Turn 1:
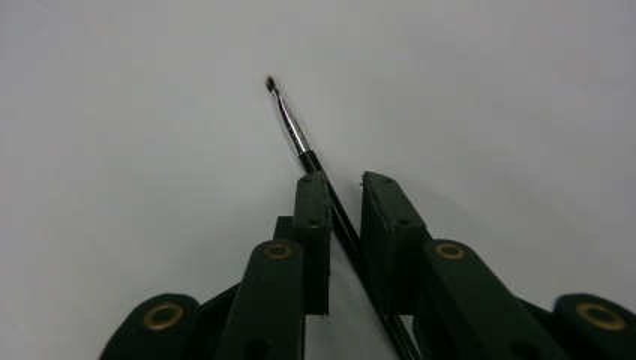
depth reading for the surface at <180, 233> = 111 millimeters.
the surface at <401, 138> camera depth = 121 millimeters.
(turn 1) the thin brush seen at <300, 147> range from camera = 119 millimeters.
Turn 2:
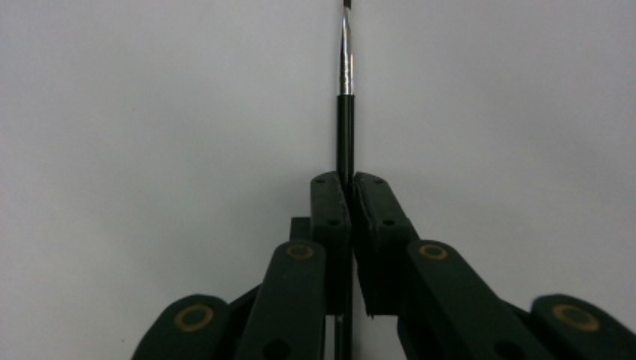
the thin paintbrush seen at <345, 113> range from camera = 110 millimeters.
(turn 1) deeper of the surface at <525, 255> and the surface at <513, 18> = The surface at <513, 18>.
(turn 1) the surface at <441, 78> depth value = 129 millimeters.
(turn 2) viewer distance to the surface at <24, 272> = 109 millimeters.
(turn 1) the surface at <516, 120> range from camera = 123 millimeters.
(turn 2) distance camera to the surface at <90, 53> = 112 millimeters.
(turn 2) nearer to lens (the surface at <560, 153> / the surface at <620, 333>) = The surface at <620, 333>.
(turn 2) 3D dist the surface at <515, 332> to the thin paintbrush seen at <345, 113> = 80 millimeters.
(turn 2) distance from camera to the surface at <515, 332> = 47 millimeters.
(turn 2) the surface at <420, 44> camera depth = 114 millimeters.
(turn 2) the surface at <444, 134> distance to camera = 113 millimeters.
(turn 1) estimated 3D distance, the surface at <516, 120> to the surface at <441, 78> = 32 millimeters.
